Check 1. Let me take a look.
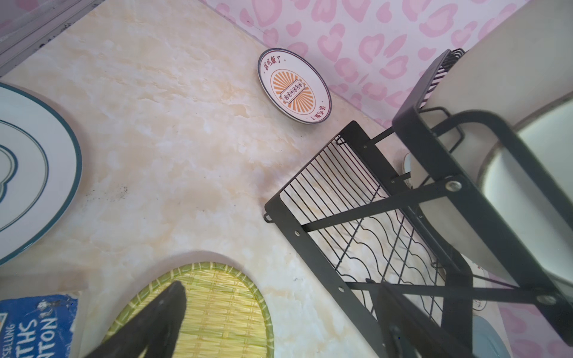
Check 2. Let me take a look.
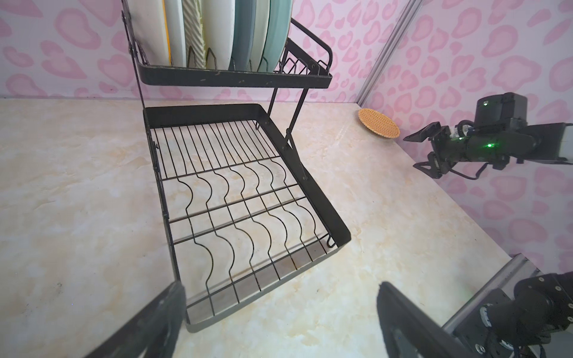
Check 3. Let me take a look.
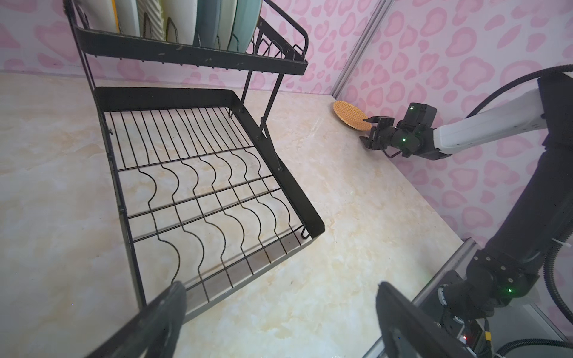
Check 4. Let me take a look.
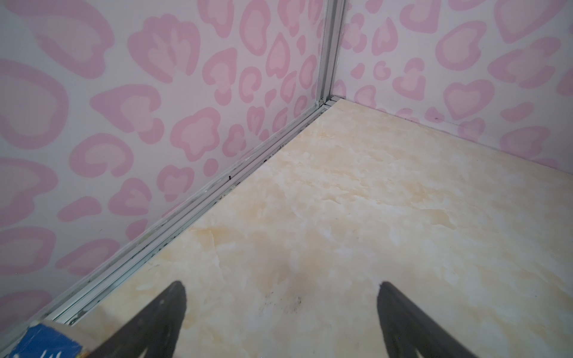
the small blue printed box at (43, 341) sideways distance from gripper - left 19.1 cm
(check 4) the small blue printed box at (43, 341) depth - 16.3 cm
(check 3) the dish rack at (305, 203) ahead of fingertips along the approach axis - 26.8 cm
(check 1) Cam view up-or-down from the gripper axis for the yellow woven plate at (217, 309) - down
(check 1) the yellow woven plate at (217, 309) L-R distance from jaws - left 7.3 cm
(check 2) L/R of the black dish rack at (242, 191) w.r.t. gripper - left
